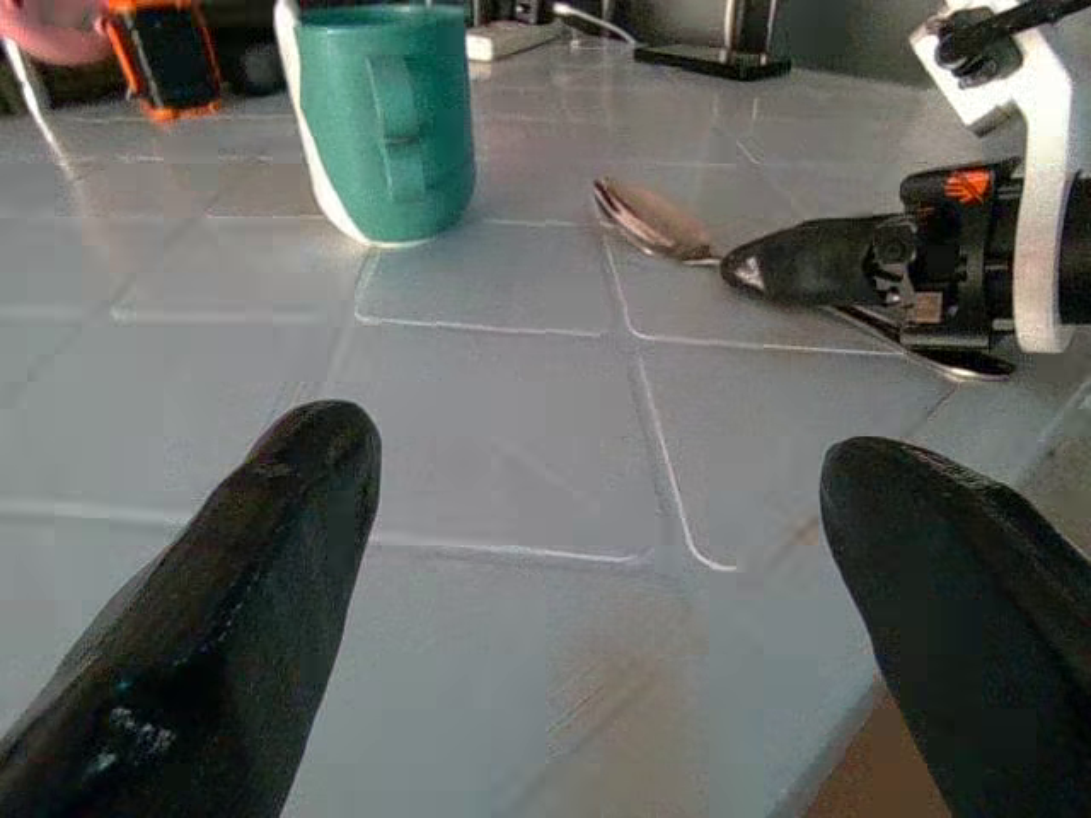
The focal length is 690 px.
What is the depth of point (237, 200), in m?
0.387
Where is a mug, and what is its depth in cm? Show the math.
Pixel: (384, 120)
Edges: (296, 126), (472, 116)
Size in pixels = √((472 − 296)² + (126 − 116)²) = 176 px
True size ≈ 7.6 cm
Depth = focal length × true size ÷ size in pixels = 690 × 7.6 ÷ 176 = 29.8 cm
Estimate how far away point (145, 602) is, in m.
0.060
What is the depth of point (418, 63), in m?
0.272
